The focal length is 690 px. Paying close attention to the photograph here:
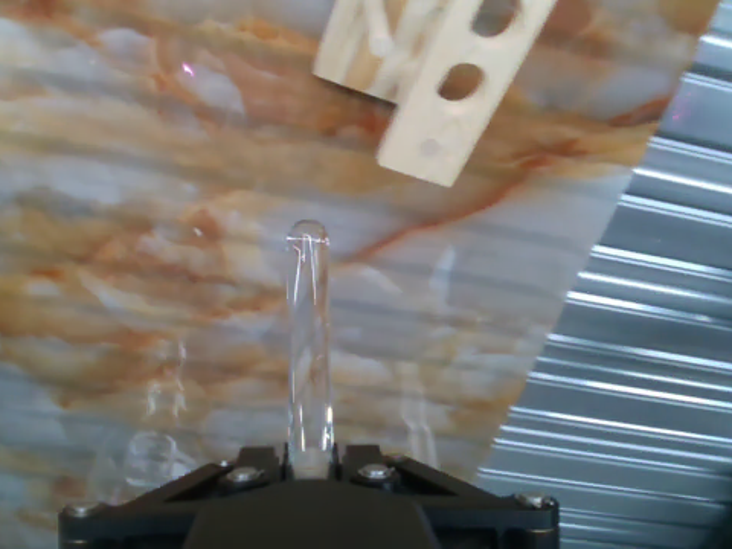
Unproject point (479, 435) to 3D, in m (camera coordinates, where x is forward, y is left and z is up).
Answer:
(0.566, -0.091, -0.130)

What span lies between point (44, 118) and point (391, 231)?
20.9 centimetres

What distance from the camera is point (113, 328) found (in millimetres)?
469

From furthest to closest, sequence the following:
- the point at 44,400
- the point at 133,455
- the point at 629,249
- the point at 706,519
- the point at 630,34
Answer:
the point at 706,519
the point at 133,455
the point at 44,400
the point at 629,249
the point at 630,34

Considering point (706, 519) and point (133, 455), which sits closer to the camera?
point (133, 455)

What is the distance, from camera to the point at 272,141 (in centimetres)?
38.5

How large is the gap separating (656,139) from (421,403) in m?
0.252

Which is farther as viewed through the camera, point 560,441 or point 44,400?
point 560,441

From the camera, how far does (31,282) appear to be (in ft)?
1.440

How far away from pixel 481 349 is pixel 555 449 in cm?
14.1

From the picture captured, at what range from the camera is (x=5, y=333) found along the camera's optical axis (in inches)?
18.34

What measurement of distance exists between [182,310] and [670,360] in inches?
13.95

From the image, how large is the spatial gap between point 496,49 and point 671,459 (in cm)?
45.5

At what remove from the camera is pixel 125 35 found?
34.2 cm

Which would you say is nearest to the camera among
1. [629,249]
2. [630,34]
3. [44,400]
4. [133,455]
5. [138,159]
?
[630,34]

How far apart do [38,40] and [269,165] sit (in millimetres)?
134

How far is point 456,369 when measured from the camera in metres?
0.515

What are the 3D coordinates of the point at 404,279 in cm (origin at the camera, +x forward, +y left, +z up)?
(45.6, -2.6, -0.3)

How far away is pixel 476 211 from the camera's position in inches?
16.72

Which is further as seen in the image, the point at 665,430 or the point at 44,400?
the point at 665,430

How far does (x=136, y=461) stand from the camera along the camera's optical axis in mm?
560

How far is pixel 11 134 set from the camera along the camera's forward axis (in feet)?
1.221

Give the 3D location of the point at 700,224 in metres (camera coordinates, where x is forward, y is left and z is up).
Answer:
(0.443, -0.207, 0.031)
